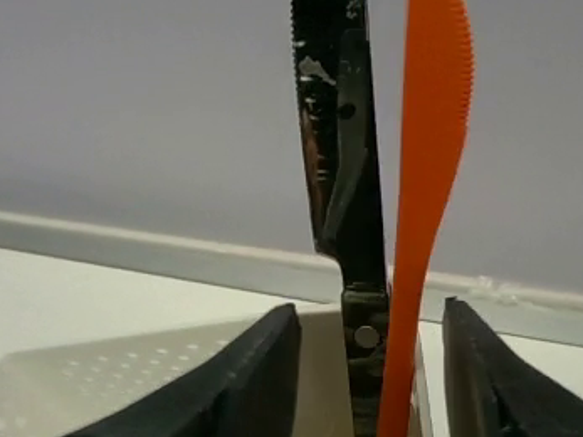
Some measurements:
How far back from the lens is the surface at (182, 293)? (Unit: inches) Answer: 16.1 inches.
camera to the surface at (281, 105) distance pls
(Unit: inches) Answer: 13.2 inches.
Depth of the surface at (279, 283) minus depth of the surface at (247, 98)? (Unit: inches) Answer: 2.2 inches.
Tell me the distance between the surface at (483, 184) and the surface at (281, 105). (Unit: inches) Answer: 4.2 inches.
How far is the surface at (432, 375) from me, looking through this camera? (Unit: inches) Answer: 12.4 inches.
Give me the depth of the surface at (550, 315). (Unit: inches) Answer: 13.3 inches.
Quick check: how far is the surface at (550, 315) from the surface at (182, 293)? (Unit: inches) Answer: 8.4 inches.
From the camera, how far is the surface at (483, 184)? (Unit: inches) Answer: 12.3 inches.
